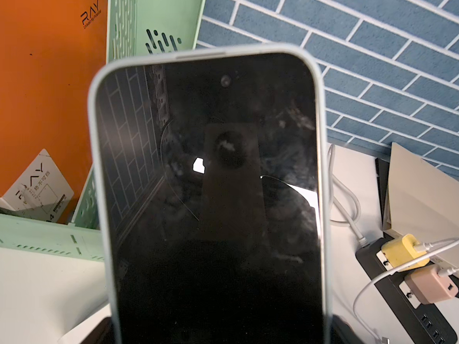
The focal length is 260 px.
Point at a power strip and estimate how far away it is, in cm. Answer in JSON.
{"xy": [428, 329], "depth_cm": 36.2}
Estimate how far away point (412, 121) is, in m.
0.530
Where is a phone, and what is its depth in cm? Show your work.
Location: (206, 122)
Edge pixels: (100, 222), (322, 214)
Size in pixels = √((322 − 100)² + (222 − 214)²) = 222 px
True size ≈ 6.5 cm
Depth = focal length × true size / size in pixels = 260 × 6.5 / 222 = 7.6 cm
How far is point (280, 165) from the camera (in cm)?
7.5
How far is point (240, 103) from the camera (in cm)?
7.4
